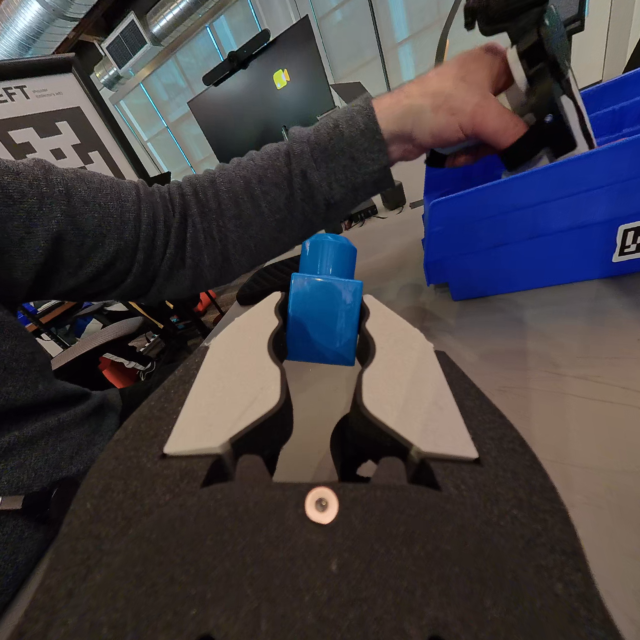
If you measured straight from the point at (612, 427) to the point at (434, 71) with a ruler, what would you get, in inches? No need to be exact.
12 inches
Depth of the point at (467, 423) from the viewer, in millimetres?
68 millimetres
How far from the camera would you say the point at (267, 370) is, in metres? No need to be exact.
0.08 metres
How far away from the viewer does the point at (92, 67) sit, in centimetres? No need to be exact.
398 centimetres
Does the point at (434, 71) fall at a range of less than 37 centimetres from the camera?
yes
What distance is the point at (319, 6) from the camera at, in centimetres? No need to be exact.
355 centimetres
